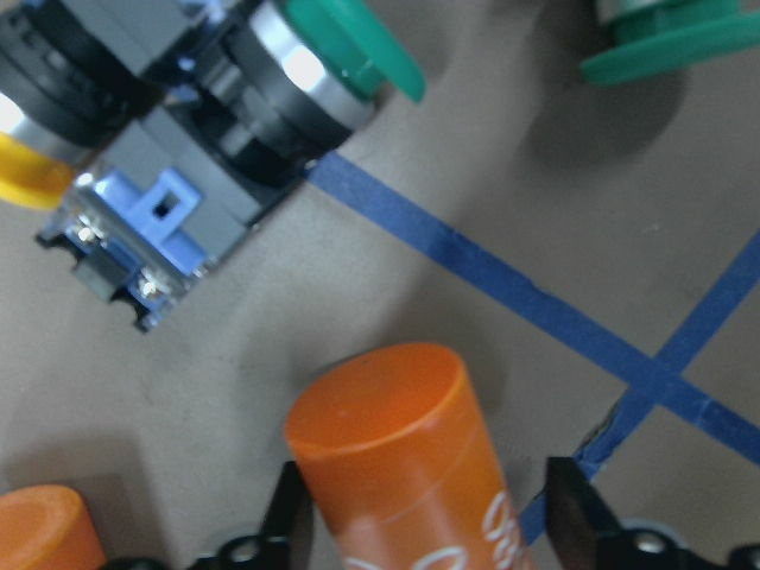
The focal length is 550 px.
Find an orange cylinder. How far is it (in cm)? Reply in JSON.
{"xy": [388, 442], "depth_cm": 11.1}
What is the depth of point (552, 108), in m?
0.137
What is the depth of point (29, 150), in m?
0.111
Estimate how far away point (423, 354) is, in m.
0.138
